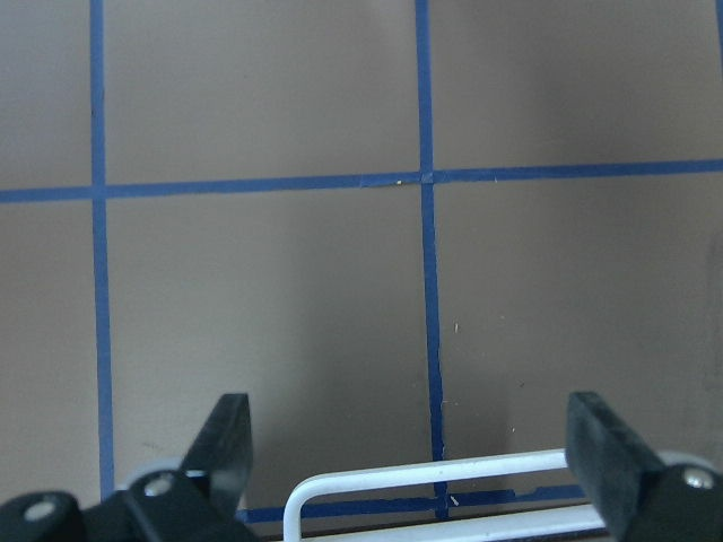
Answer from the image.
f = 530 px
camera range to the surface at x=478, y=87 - 40 cm
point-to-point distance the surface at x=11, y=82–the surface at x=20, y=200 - 9 cm
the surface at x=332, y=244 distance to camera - 39 cm
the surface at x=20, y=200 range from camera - 39 cm
